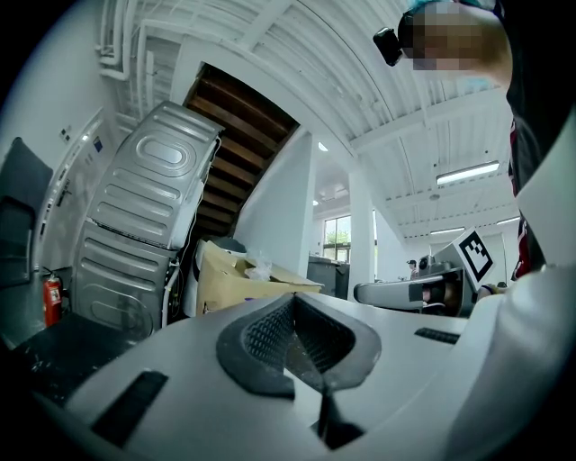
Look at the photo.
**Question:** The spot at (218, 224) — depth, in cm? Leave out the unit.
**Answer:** 222.0

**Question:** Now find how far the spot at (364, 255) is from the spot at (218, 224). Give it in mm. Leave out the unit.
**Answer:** 2283

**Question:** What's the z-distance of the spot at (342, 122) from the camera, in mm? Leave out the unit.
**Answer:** 1393

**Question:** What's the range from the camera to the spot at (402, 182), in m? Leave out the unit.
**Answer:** 2.113

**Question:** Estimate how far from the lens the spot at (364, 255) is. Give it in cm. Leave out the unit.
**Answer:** 140.0

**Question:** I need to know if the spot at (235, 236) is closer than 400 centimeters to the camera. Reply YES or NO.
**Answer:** YES

